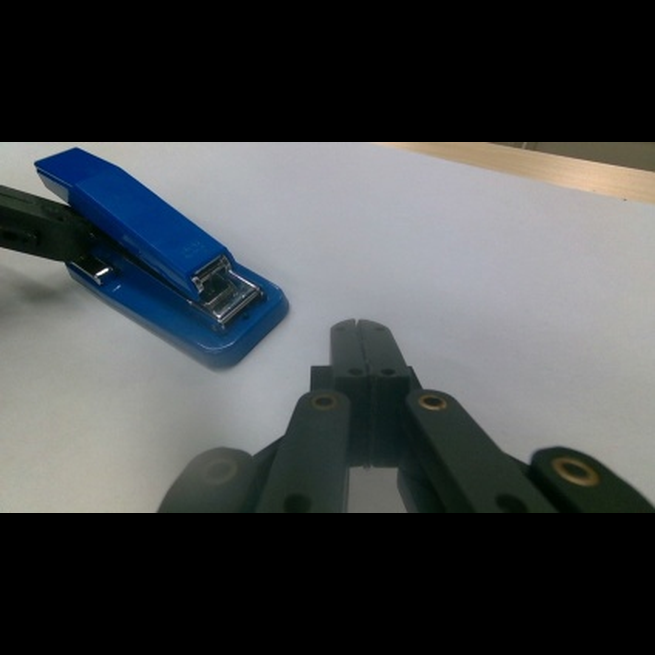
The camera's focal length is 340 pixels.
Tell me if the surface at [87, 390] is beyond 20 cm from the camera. No.
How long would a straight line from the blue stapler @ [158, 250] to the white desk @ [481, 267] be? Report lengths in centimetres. Approximately 15.7 cm.
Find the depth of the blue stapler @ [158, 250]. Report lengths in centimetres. Approximately 13.8 cm.
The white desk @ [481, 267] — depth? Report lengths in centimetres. Approximately 17.9 cm.
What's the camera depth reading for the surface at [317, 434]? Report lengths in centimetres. Approximately 5.9 cm.
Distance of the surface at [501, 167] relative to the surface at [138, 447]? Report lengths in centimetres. Approximately 33.2 cm.
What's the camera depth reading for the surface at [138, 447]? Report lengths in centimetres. Approximately 12.5 cm.
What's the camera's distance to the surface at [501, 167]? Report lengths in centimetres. Approximately 29.0 cm.
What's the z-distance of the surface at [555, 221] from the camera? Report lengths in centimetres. Approximately 20.2 cm.
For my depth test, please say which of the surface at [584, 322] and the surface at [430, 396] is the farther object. The surface at [584, 322].
